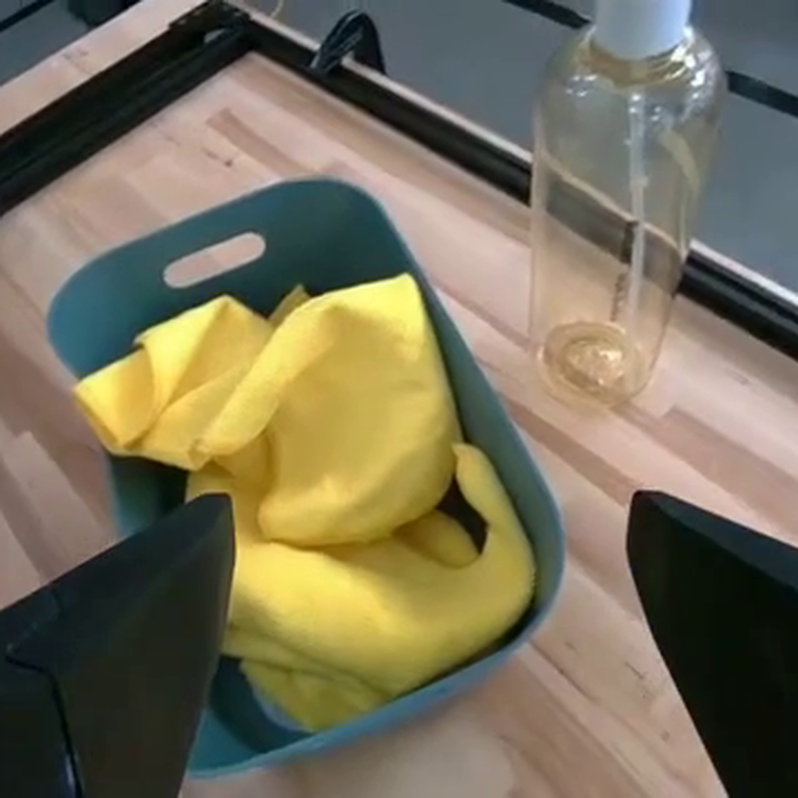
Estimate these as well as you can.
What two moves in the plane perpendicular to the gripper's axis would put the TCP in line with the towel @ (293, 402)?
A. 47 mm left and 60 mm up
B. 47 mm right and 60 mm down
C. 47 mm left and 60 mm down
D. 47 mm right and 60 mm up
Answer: C.
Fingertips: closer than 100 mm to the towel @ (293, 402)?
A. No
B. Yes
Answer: A.
